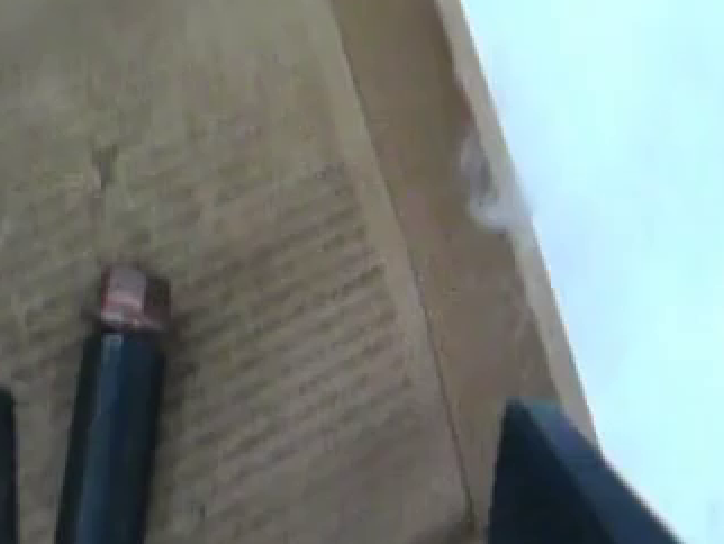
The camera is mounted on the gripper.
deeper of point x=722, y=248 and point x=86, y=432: Point x=722, y=248.
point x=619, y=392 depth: 23 cm.
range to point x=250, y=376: 21 cm.
